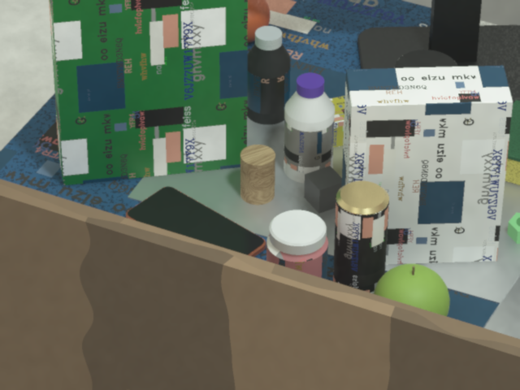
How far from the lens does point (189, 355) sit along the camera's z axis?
1.867 m

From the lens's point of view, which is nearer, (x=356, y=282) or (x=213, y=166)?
(x=356, y=282)

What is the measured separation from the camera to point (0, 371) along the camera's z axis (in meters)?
1.995

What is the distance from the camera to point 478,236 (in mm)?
2228

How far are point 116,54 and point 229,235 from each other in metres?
0.226

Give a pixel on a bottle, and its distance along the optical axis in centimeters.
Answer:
(267, 77), 239.8 centimeters

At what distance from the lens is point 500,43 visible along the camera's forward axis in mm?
2557

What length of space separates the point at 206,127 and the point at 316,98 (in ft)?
0.416

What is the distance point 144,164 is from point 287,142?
16.0cm

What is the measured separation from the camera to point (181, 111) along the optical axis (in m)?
2.313

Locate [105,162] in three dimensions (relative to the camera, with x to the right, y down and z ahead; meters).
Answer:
(-0.170, -0.035, 2.338)

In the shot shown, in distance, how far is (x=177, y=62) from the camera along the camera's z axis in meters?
2.272

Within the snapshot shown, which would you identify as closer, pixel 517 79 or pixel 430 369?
pixel 430 369

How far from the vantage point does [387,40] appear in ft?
8.402

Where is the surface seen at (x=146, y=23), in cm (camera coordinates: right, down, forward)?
(-11.9, -17.9, 223.5)

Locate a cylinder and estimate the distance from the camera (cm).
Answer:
(257,174), 229.7 cm

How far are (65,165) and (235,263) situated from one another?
0.585 m

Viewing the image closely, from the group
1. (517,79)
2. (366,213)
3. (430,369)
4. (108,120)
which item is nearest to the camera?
(430,369)

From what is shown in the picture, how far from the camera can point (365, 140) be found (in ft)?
7.030
